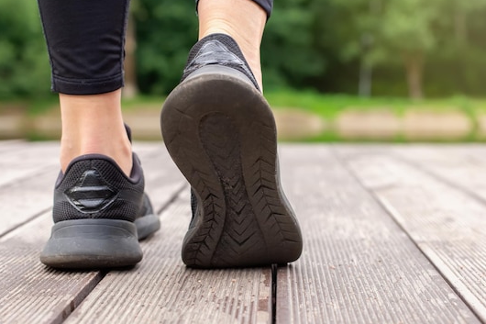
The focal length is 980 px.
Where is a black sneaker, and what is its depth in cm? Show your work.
Position in the image: (227, 162)
Edges: (204, 39), (249, 265)
Span in the image = sqrt((249 - 204)^2 + (265 - 39)^2) = 230 px
Actual span ≈ 18.0 cm
Distance from the camera = focal length * actual span / span in the image = 980 * 18.0 / 230 = 76.7 cm
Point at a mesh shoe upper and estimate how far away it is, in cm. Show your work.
Position in the image: (99, 190)
Edges: (54, 191), (143, 190)
Span in the image = sqrt((143 - 54)^2 + (191 - 190)^2) = 89 px
Actual span ≈ 7.6 cm
Distance from the camera = focal length * actual span / span in the image = 980 * 7.6 / 89 = 83.7 cm
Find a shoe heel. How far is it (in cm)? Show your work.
Position in the image: (92, 244)
Edges: (44, 247), (138, 242)
Span in the image = sqrt((138 - 44)^2 + (247 - 242)^2) = 94 px
Actual span ≈ 7.8 cm
Distance from the camera = focal length * actual span / span in the image = 980 * 7.8 / 94 = 81.3 cm
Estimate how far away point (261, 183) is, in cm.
76.9
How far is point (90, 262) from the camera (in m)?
0.806
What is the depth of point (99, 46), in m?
0.820
